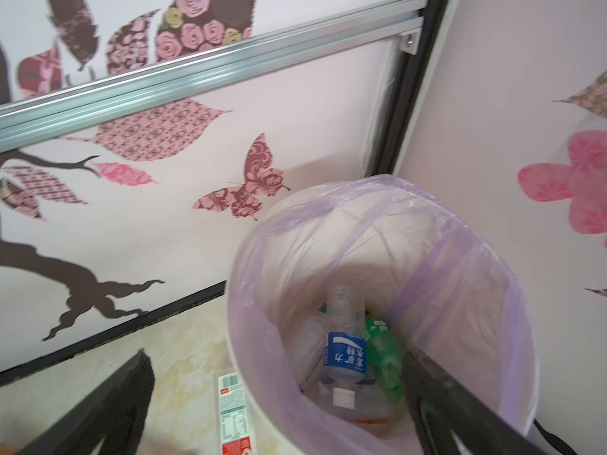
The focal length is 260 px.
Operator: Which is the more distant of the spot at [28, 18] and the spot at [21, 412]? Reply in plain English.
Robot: Looks like the spot at [21, 412].
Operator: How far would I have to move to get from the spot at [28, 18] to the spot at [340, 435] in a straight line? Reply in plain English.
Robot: My estimate is 41.2 centimeters.
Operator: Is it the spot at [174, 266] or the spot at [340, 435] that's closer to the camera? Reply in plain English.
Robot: the spot at [340, 435]
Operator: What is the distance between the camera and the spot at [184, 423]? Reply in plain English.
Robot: The camera is 42.6 centimeters from the spot at [184, 423].
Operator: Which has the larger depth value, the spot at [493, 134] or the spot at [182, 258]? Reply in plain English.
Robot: The spot at [182, 258] is more distant.
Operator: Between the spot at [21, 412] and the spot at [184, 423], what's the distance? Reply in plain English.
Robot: Roughly 30.7 centimeters in a straight line.
